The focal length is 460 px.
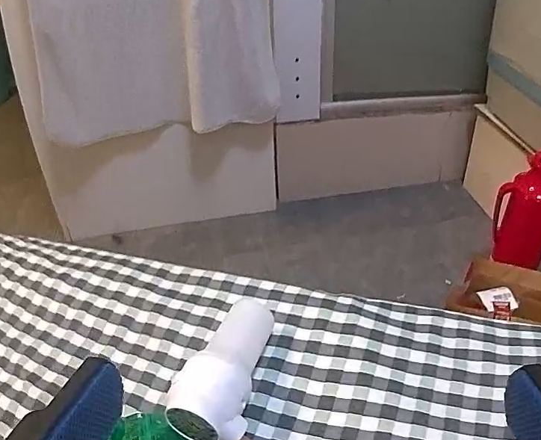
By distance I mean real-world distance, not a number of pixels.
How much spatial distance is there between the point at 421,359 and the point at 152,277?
22.2 centimetres

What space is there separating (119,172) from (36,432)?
44.47 inches

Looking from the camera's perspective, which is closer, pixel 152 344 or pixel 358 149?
pixel 152 344

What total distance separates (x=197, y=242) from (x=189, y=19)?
0.57 m

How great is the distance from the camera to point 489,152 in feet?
3.85

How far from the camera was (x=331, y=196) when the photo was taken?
133.9 centimetres

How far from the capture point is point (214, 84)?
99.6cm

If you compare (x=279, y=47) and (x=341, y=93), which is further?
(x=341, y=93)

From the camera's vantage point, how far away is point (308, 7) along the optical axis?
100.6cm

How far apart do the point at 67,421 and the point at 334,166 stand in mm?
1233

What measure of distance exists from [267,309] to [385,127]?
1.03 metres

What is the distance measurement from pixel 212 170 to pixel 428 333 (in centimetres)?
94.6

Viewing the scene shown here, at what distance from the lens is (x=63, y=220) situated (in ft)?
3.94

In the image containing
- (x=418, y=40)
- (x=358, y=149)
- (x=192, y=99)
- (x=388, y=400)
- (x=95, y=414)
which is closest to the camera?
(x=95, y=414)

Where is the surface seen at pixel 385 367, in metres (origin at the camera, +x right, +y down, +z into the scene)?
(0.074, 0.096, 0.283)

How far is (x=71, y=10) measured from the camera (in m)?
0.83

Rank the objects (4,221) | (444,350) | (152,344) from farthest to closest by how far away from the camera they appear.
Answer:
1. (4,221)
2. (152,344)
3. (444,350)

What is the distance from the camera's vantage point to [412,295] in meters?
1.02

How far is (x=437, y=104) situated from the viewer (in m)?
1.21

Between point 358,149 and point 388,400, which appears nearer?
point 388,400

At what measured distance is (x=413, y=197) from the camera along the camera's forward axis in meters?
1.32

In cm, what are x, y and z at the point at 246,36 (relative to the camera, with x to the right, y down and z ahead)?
(-5.9, -40.0, 95.5)

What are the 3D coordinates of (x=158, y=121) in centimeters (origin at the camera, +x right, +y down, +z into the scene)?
(-26.7, -23.1, 105.2)
